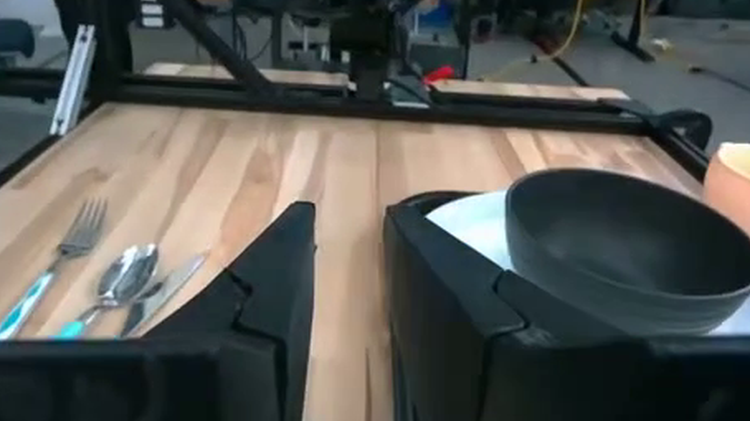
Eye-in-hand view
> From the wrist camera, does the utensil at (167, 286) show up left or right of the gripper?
left
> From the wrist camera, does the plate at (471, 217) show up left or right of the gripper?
right
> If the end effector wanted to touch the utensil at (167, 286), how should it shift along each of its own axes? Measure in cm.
left by 12 cm; down by 19 cm; forward by 25 cm
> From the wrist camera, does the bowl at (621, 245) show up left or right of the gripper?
right
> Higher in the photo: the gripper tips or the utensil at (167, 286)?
the gripper tips
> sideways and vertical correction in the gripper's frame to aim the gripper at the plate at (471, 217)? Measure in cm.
right by 12 cm; down by 16 cm
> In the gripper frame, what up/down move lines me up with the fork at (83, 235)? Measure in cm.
down by 18 cm
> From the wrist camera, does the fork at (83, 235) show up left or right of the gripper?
left
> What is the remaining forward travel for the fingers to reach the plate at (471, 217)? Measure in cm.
30 cm
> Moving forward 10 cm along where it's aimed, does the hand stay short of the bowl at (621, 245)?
yes
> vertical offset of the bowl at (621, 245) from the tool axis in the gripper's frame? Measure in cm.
down by 15 cm
